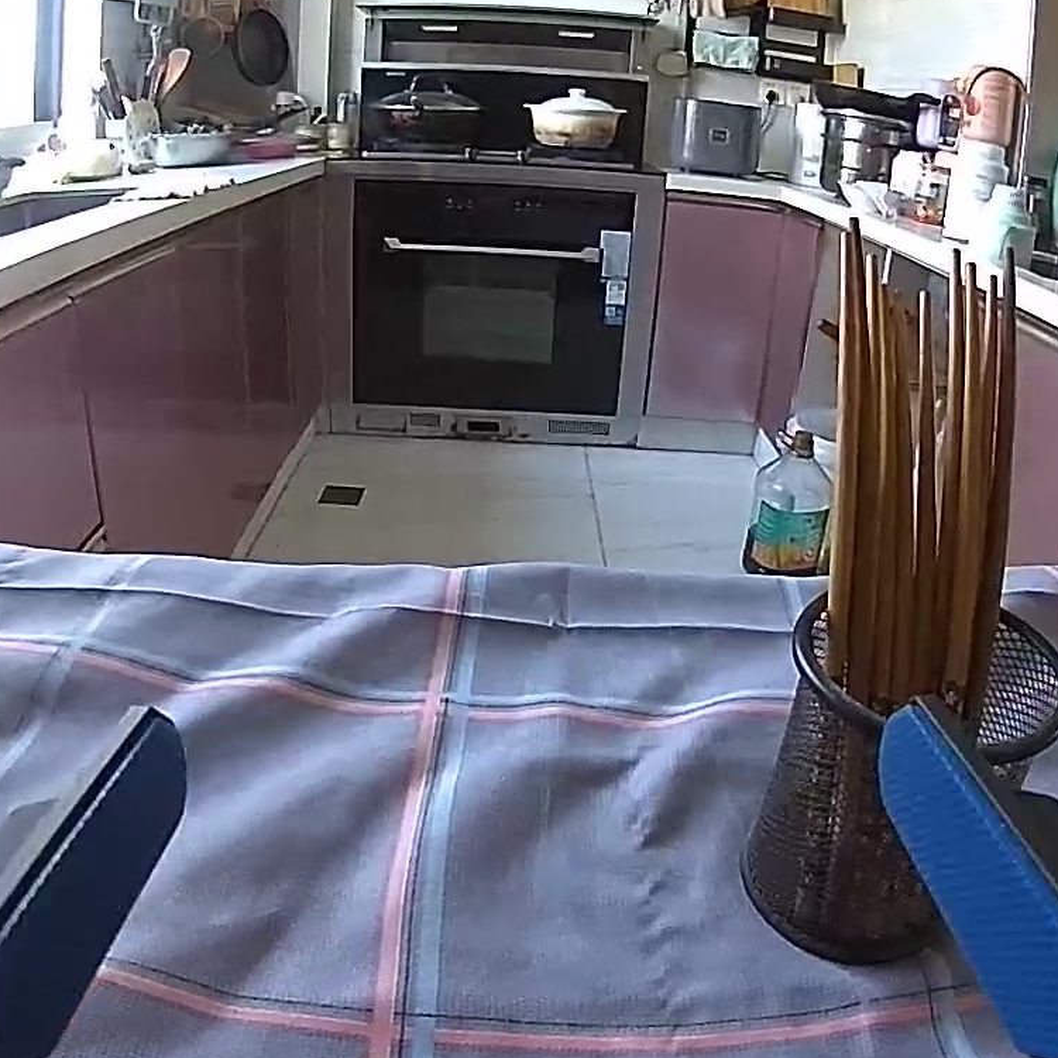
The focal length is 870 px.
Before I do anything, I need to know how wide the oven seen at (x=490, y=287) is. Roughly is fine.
Just about 827 mm.
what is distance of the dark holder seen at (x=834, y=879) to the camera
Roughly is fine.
The depth is 224 mm.
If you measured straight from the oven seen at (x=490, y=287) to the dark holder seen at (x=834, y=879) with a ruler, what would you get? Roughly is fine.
I get 2128 mm.
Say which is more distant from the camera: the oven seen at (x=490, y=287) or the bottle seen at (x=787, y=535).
The oven is deeper.
